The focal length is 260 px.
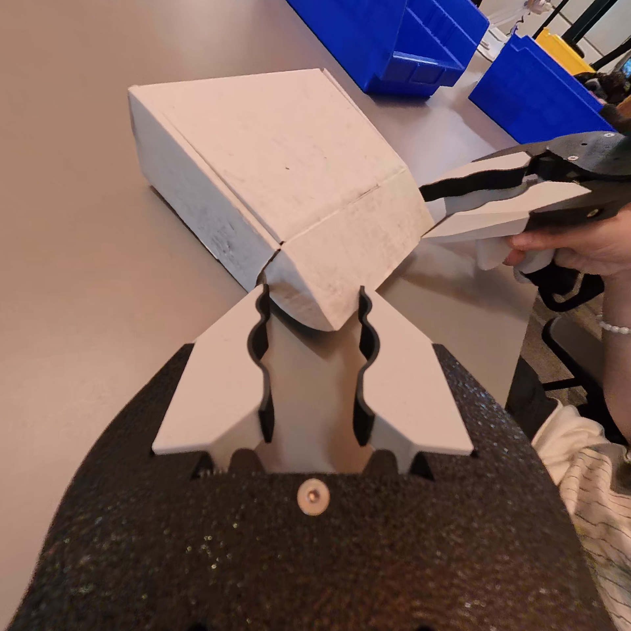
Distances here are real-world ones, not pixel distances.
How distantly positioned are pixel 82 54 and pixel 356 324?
29.1 cm

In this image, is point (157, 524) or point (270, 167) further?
point (270, 167)

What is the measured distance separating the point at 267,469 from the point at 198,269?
12.2cm

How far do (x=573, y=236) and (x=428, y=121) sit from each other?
326 mm

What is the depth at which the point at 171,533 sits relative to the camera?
45 mm

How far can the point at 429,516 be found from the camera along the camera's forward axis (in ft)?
0.16

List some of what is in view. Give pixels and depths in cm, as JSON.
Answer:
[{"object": "mailer box", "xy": [273, 164], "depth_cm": 14.4}]

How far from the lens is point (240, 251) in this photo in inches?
5.78

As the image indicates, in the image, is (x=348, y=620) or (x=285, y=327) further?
(x=285, y=327)

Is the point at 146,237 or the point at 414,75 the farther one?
the point at 414,75

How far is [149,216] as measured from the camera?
0.17m

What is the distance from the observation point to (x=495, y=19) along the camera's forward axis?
0.81 metres

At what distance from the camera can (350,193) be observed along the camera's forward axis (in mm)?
164

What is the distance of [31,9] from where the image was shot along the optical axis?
0.20 m

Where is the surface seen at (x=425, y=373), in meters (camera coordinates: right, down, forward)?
(0.034, 0.018, 0.082)

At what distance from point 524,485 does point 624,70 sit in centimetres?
116.2

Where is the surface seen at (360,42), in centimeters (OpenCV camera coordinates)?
(5.7, -34.6, 33.5)

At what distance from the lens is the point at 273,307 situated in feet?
0.58
